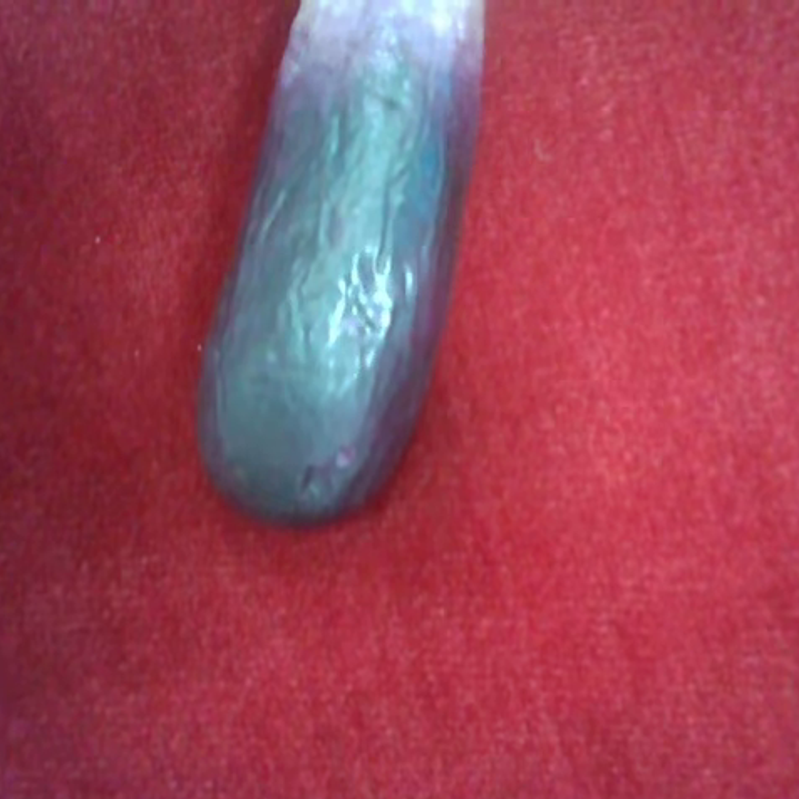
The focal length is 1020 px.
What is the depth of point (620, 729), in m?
0.228
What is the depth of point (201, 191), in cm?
22.9
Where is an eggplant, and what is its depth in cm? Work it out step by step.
Location: (324, 339)
Edges: (242, 226), (452, 281)
Apparent span = √((452 − 242)² + (281 − 226)²) = 217 px
Actual span ≈ 4.1 cm
Distance from the camera = focal length × actual span ÷ apparent span = 1020 × 4.1 ÷ 217 = 19.3 cm
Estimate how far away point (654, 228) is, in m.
0.220
